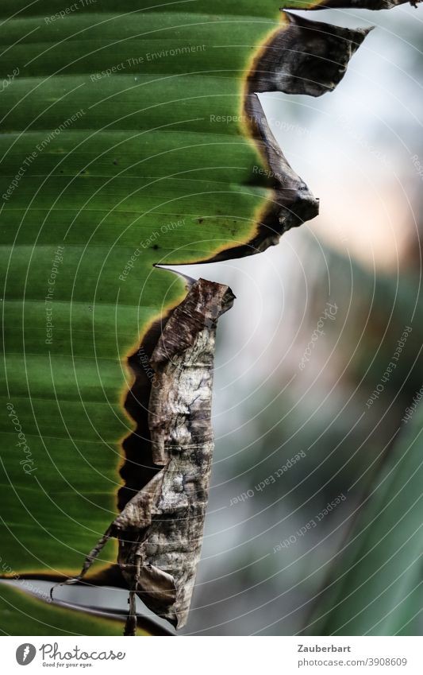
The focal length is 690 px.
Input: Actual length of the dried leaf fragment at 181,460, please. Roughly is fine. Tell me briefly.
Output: About 125 millimetres, I think.
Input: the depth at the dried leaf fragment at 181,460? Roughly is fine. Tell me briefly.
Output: Somewhere near 239 millimetres.
